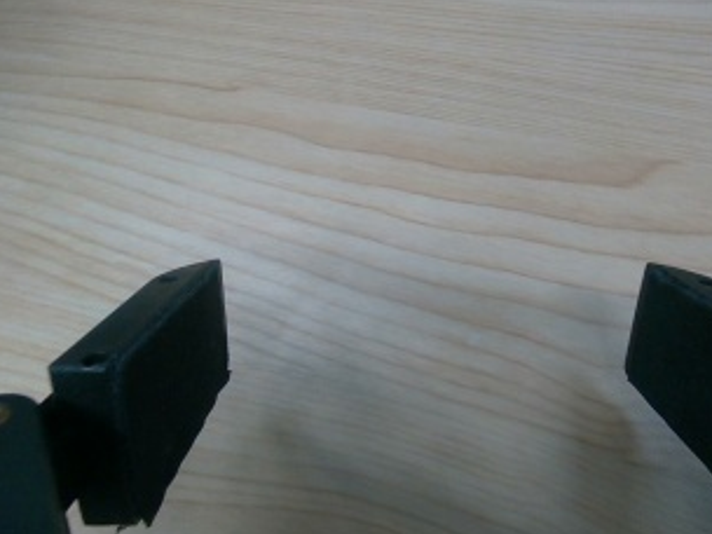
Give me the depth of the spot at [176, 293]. 3.2 in
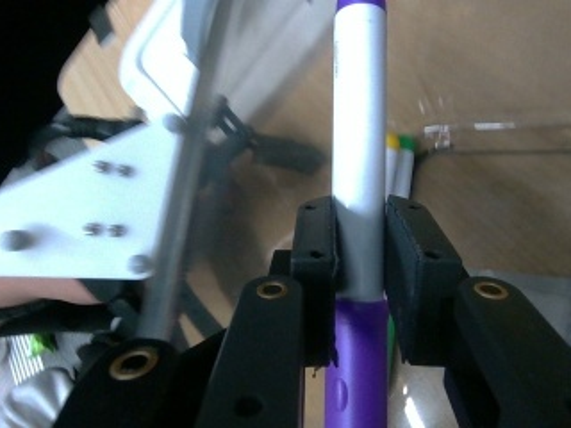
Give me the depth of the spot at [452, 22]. 8.4 in
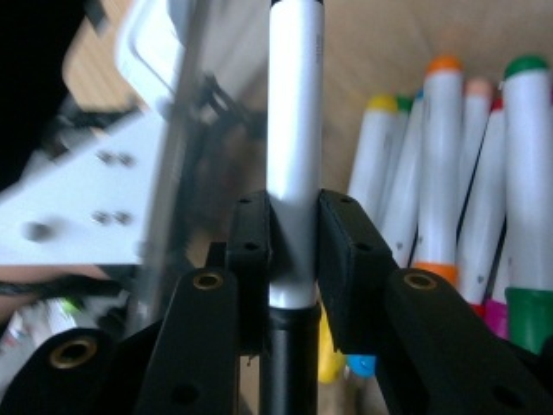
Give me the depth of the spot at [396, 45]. 8.2 in
